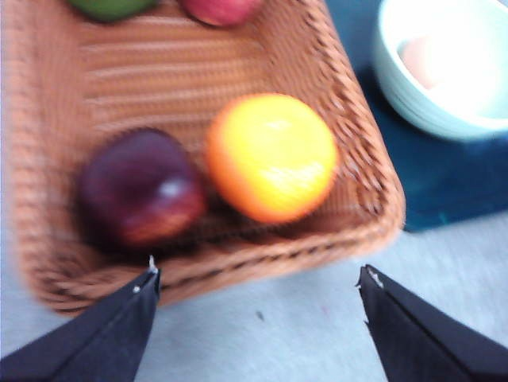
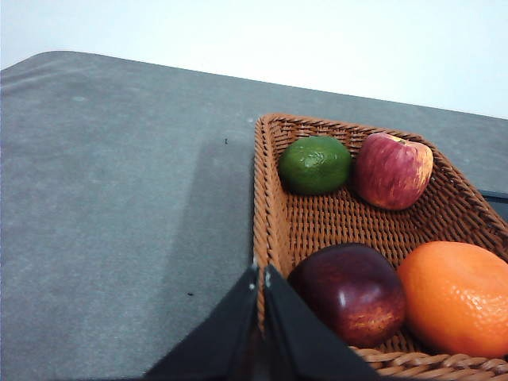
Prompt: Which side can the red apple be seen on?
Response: right

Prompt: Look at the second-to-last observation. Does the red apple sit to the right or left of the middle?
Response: left

